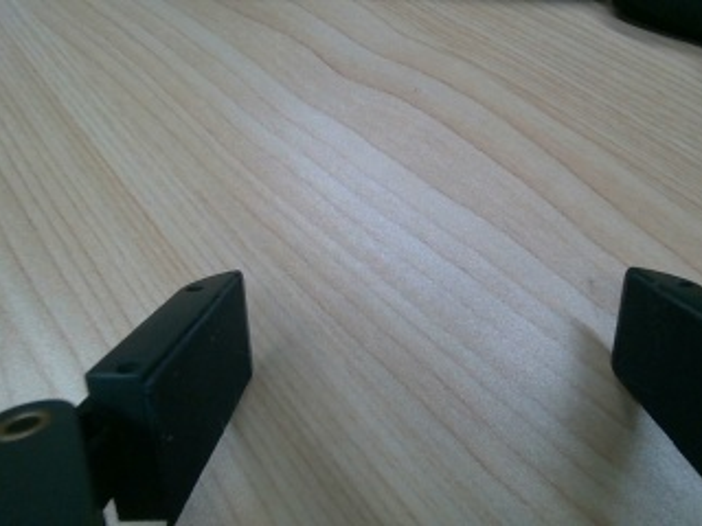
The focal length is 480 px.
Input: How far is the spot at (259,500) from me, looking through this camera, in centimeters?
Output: ~9 cm
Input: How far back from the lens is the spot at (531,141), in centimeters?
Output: ~13 cm
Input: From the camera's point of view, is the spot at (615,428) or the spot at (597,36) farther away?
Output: the spot at (597,36)
